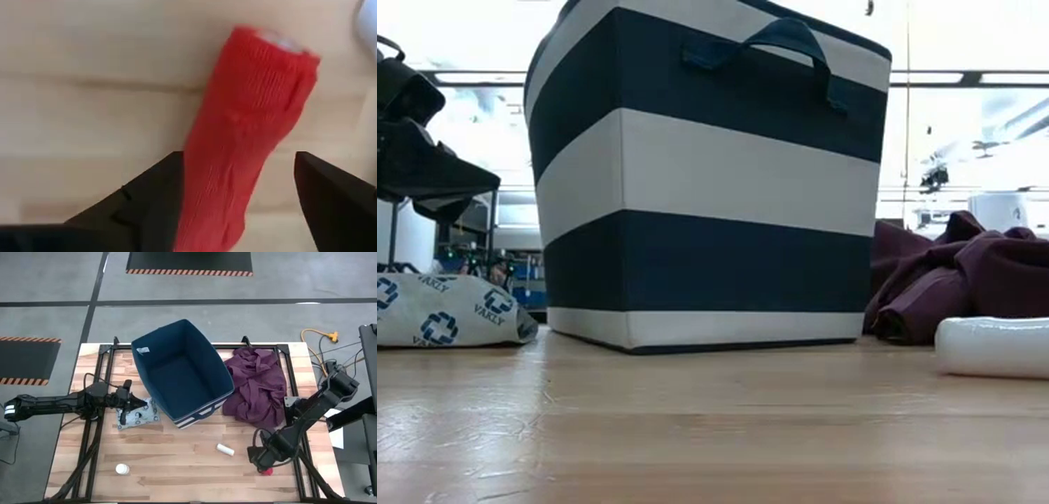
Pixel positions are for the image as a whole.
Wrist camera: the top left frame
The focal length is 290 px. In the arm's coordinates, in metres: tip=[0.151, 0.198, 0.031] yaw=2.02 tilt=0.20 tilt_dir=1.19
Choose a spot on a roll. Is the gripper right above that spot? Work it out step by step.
Roll: pixel (247, 128)
Where the gripper would land: (235, 135)
Gap right in the image ≈ 0.006 m
Gap up in the image ≈ 0.003 m
Image right, in the arm's axes = (cos(yaw), sin(yaw)) = (cos(2.02), sin(2.02)) = (-0.434, 0.901)
Image up, in the arm's axes = (-sin(yaw), cos(yaw)) = (-0.901, -0.434)
Move = gap right * image right + gap up * image up = 0.006 * (-0.434, 0.901) + 0.003 * (-0.901, -0.434) = (-0.005, 0.004) m
Target = tip + move = (0.151, 0.198) + (-0.005, 0.004) = (0.146, 0.202) m
Distance to move = sqrt((-0.005)^2 + 0.004^2) = 0.006 m
Lined up (within 0.02 m)? 0.006 < 0.02, so yes
